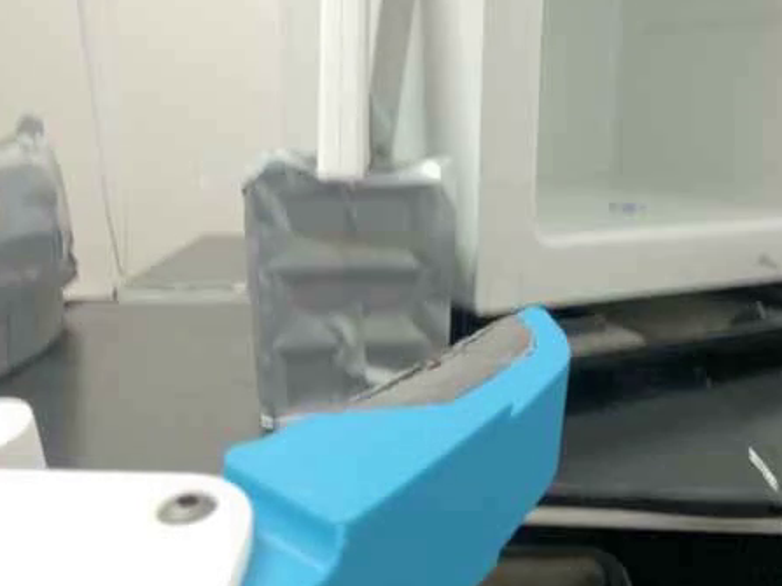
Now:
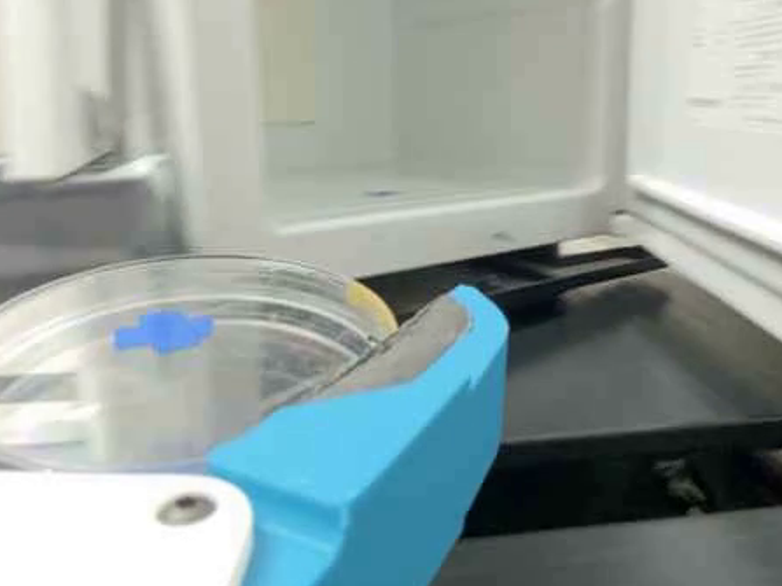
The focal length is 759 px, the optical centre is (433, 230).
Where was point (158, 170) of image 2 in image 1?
[447, 173]
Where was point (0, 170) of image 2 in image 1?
[315, 167]
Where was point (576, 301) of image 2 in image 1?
out of view
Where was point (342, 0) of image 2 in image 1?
[571, 5]
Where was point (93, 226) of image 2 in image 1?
[385, 226]
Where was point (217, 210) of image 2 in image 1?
[493, 217]
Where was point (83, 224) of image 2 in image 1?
[376, 224]
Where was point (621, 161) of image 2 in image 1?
out of view
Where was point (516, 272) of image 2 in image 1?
[775, 303]
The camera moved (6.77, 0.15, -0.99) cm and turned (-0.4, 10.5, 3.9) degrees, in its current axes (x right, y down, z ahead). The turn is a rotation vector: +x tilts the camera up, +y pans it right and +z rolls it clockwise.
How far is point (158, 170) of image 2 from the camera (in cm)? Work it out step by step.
In image 1: (447, 173)
Lens distortion: small
Without the rotation = (447, 173) rotated by (0.4, -10.5, -3.9) degrees = (303, 171)
Disparity in x = 303 − 158 = 145 px
Pixels from centre = 303 − 433 = -130 px
Depth = (focal length × move right − pixels from centre × move ahead) / disparity = (759 × 6.77 − (-130) × (-0.99)) / 145 = (5138.43 − 128.7) / 145 = 5009.73 / 145 = 34.5 cm
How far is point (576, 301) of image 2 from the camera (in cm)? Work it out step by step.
In image 1: out of view, so can't triangulate
Depth ≈ 50.8 cm
